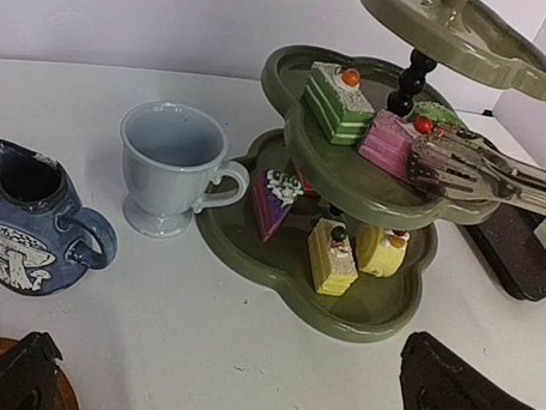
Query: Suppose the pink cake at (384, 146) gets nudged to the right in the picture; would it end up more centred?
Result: No
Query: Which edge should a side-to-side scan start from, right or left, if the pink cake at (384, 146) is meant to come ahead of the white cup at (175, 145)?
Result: Right
